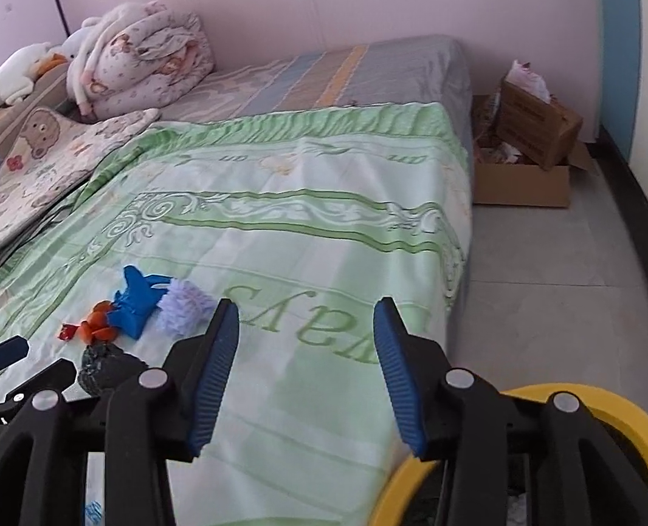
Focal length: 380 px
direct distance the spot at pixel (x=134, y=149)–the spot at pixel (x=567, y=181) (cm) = 146.9
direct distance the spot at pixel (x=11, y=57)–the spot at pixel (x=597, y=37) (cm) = 273.9
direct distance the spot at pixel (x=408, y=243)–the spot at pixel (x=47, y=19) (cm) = 271.3
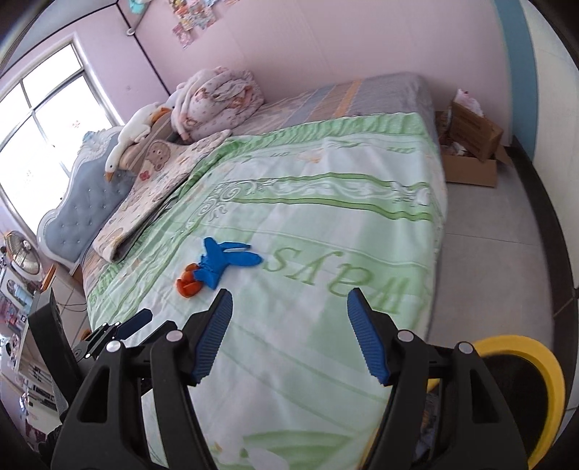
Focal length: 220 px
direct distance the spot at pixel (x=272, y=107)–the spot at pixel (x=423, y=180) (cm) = 130.6
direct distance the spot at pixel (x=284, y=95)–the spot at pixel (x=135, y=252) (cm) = 150.2
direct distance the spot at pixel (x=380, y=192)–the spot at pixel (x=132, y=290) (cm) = 65.1
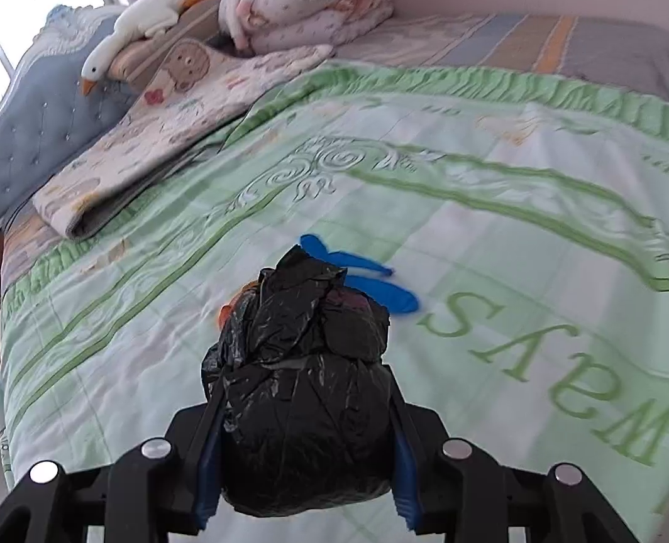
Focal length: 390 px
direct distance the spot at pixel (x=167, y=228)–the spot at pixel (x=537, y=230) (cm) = 51.5
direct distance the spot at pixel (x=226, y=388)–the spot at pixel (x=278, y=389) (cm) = 1.5
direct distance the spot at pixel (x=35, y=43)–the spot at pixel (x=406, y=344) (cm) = 218.0
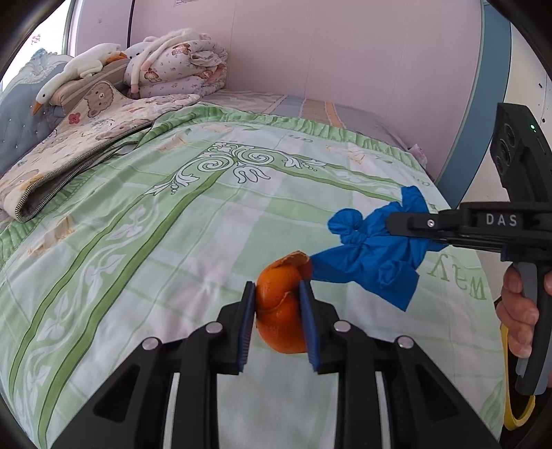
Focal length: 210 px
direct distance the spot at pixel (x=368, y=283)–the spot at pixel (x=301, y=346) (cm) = 6.6
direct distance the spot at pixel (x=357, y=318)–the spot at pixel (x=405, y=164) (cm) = 56.0
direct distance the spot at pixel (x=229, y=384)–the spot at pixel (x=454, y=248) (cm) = 41.6
